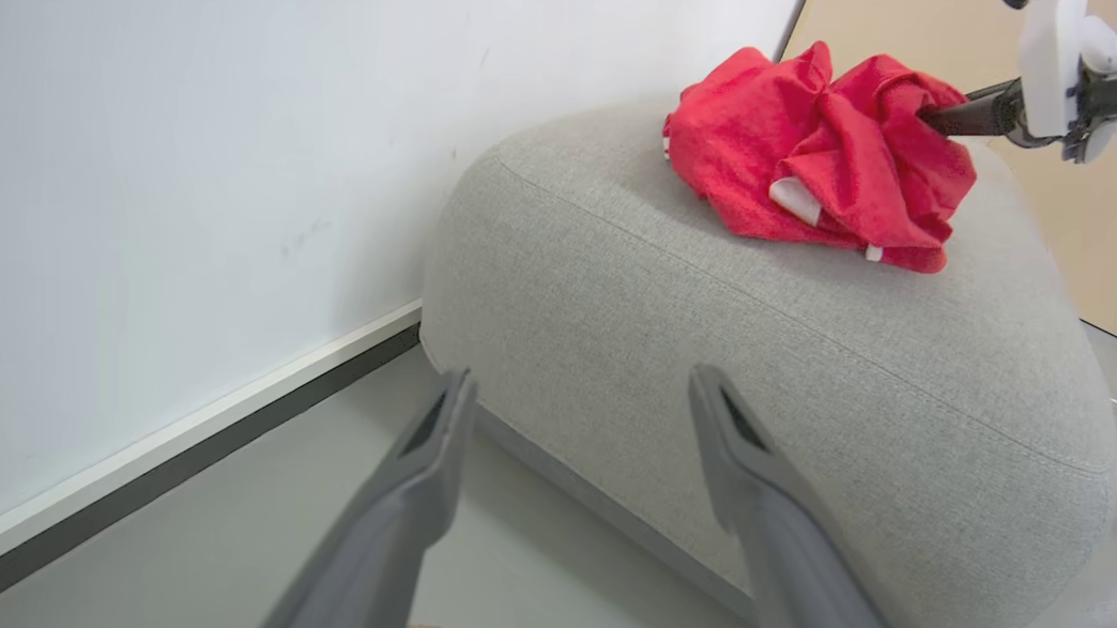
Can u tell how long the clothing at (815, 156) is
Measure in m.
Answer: It measures roughly 0.22 meters.
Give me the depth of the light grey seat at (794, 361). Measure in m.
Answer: Roughly 0.34 meters.
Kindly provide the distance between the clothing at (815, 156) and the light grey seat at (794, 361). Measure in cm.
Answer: Approximately 14 centimeters.
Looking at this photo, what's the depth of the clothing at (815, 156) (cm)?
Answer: About 36 centimeters.
